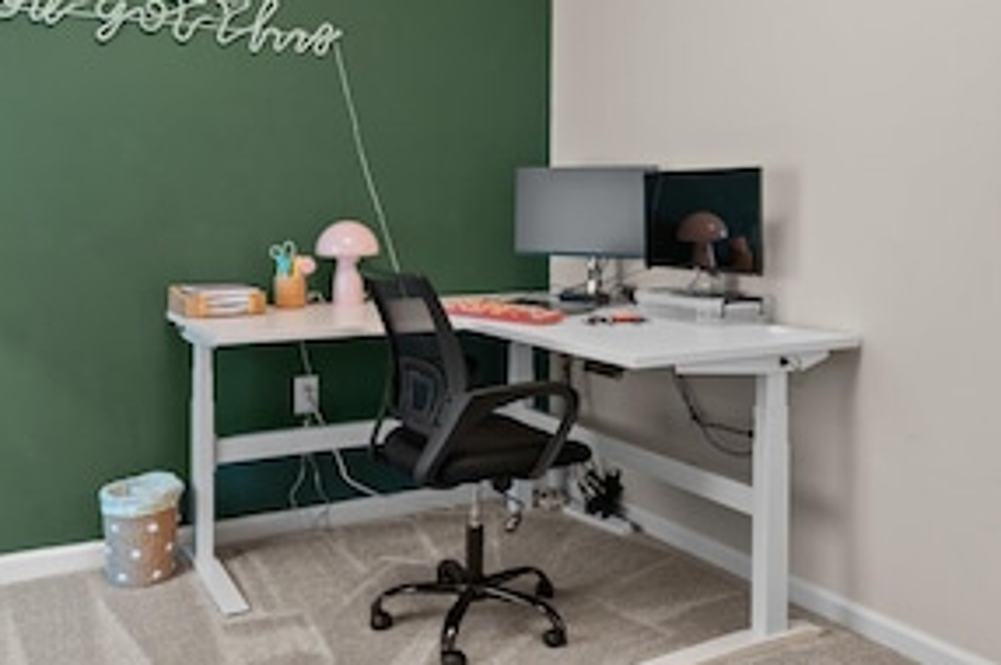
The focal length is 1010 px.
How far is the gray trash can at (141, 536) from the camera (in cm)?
304.1
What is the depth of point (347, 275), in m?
3.445
